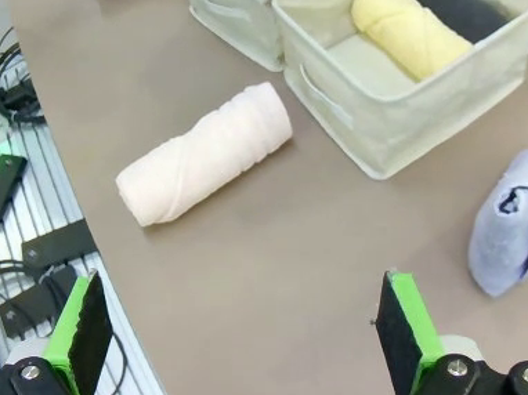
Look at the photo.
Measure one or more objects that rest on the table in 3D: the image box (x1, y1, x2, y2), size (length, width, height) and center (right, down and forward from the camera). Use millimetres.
- white rolled towel: [116, 81, 292, 227]; [214, 65, 75]; [-63, -39, 594] mm

